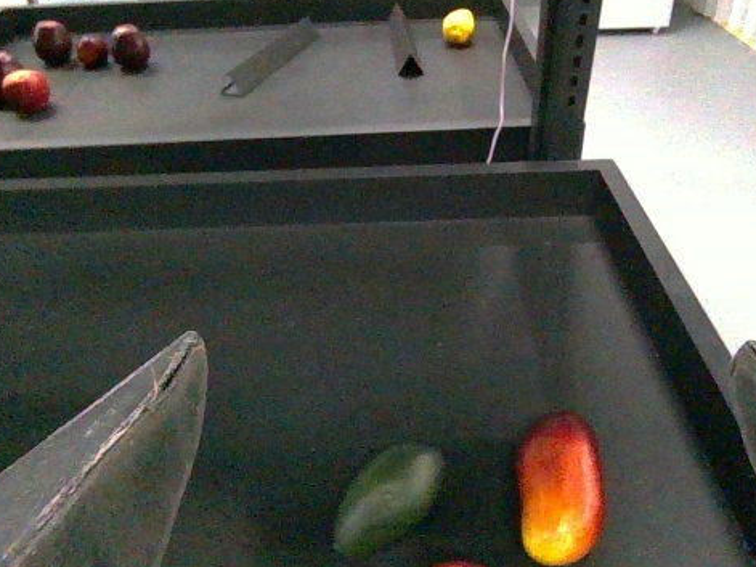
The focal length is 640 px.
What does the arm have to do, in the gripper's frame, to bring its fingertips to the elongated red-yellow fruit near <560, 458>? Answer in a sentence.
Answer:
Go 10.0 cm to the right, 32.9 cm down and 24.9 cm forward.
